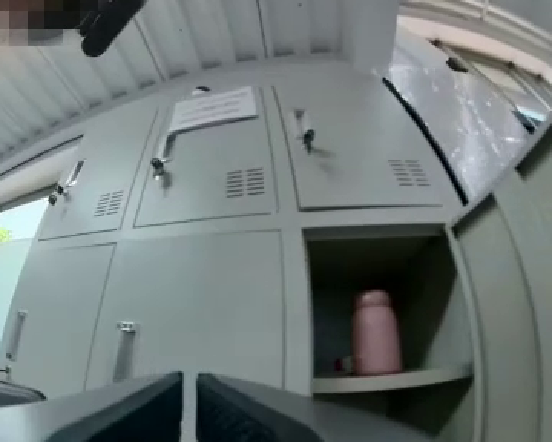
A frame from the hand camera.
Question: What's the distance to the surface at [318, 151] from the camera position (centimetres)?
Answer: Roughly 44 cm

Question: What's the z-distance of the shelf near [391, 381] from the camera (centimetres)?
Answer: Roughly 28 cm

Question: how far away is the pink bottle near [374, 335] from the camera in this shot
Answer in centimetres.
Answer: Roughly 35 cm

